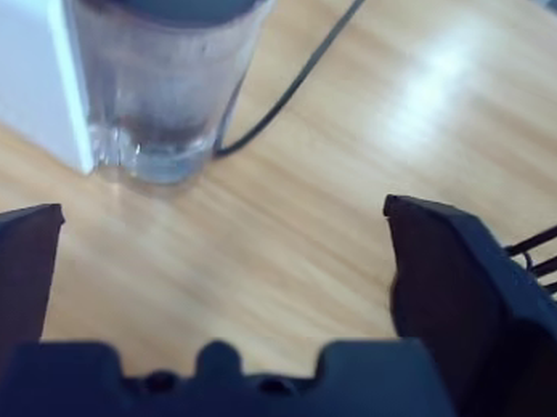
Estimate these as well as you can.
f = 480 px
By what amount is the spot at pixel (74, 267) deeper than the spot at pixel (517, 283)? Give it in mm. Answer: 212
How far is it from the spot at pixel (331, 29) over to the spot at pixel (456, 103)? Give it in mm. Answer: 128
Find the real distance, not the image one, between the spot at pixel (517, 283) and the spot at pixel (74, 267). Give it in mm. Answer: 275
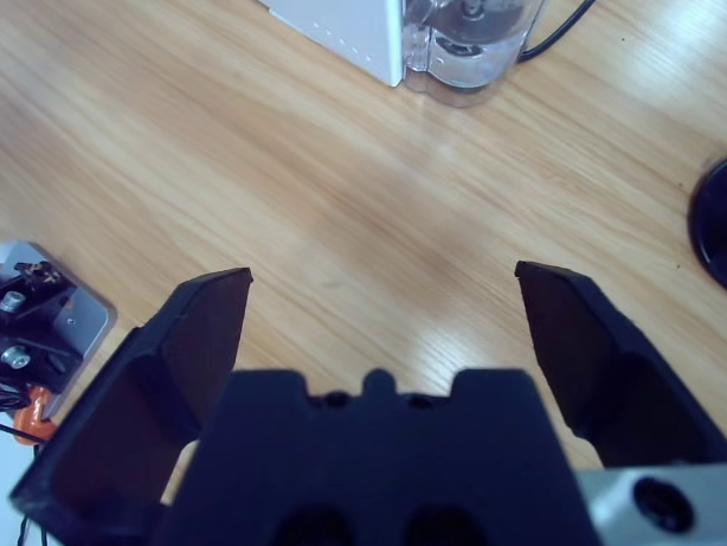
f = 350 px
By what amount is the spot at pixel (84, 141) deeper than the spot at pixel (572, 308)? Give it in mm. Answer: 221
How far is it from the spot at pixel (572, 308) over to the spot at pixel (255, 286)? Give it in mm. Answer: 235
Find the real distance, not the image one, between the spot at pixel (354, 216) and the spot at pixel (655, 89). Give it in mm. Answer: 245
